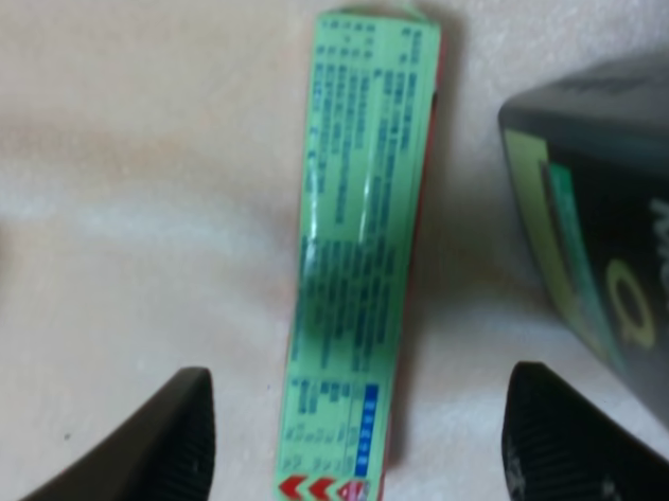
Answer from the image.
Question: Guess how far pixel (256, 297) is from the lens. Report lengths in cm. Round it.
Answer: 17 centimeters

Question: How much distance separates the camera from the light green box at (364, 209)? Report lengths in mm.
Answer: 151 millimeters

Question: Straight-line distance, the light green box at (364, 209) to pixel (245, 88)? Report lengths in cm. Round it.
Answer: 4 centimeters

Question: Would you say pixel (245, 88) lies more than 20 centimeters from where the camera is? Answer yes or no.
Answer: No

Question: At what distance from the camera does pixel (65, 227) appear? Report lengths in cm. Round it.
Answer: 17 centimeters

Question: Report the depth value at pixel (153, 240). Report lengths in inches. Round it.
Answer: 7 inches

